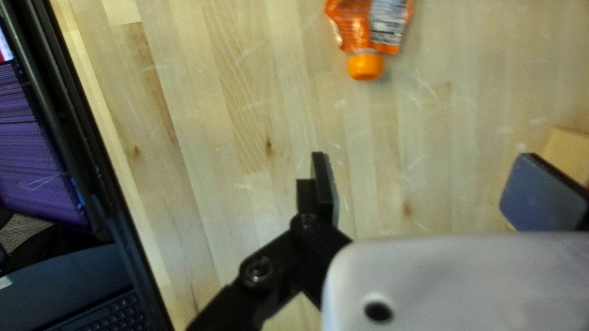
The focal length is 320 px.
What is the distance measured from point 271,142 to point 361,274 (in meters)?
0.259

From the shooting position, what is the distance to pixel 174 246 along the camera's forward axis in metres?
0.367

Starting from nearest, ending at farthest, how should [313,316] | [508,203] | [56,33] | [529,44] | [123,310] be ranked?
[508,203] < [56,33] < [529,44] < [313,316] < [123,310]

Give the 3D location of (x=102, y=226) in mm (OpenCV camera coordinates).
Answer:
(-193, 69, 335)

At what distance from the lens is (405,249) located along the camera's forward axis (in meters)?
0.088

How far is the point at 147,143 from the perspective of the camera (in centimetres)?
32.7

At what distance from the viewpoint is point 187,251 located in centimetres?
37.0

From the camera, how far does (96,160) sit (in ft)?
1.077

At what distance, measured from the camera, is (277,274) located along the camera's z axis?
103 mm

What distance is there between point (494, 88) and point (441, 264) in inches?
12.57

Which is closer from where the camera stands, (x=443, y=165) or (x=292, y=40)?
(x=292, y=40)

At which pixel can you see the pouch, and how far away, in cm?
[366,37], 29.6 cm

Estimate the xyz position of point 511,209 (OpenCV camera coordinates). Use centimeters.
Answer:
(10.6, 2.3, 15.2)

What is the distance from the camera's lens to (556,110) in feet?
1.122

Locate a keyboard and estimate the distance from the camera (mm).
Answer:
(101, 315), 617 mm

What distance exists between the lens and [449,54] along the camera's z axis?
1.037 feet

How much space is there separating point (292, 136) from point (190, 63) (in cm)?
12.1

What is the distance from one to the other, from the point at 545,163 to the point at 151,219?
34.5cm

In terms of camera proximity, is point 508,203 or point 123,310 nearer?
point 508,203
